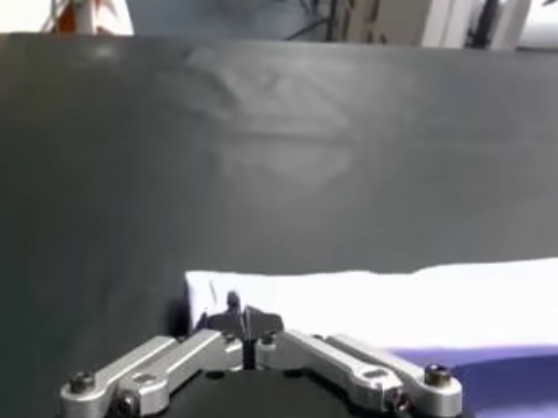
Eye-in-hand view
Need the closer of the spot at (272,275) and the spot at (544,148) to the camera.
[A] the spot at (272,275) [B] the spot at (544,148)
=> A
Determine whether the spot at (116,303) or the spot at (531,207) is closer to the camera.
[A] the spot at (531,207) [B] the spot at (116,303)
=> B
depth check: the spot at (83,291) vs the spot at (383,69), which is farther
[A] the spot at (383,69) [B] the spot at (83,291)
=> A
How far is the spot at (39,160) from me, looking through this camera?
[A] 10.8cm [B] 38.5cm [C] 5.7cm [D] 20.4cm
=> B
How far is the spot at (83,291) to the spot at (383,69)?
[A] 18.9cm [B] 176.7cm [C] 39.8cm [D] 83.8cm
=> C
Report the point-to-point distance between the spot at (531,207) and the spot at (39,160).
[A] 18.9cm [B] 9.8cm [C] 5.1cm [D] 36.2cm
=> D
In three-dimensional space, how far apart are the spot at (544,148) and the spot at (116,303)?
[A] 24.0cm [B] 37.6cm
=> B
